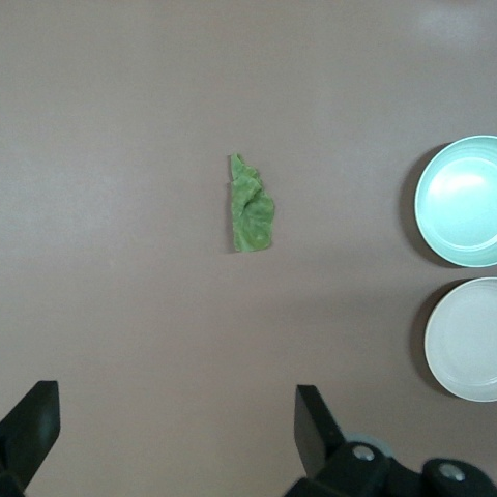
Q: Is the lettuce over 0.08 m wide?
A: No
Q: If the beige plate @ [481, 338] is your reference, is the lettuce up or down in this image?
A: Up
Q: Given the lettuce, is the beige plate @ [481, 338] left or right of it in the image?
A: Right
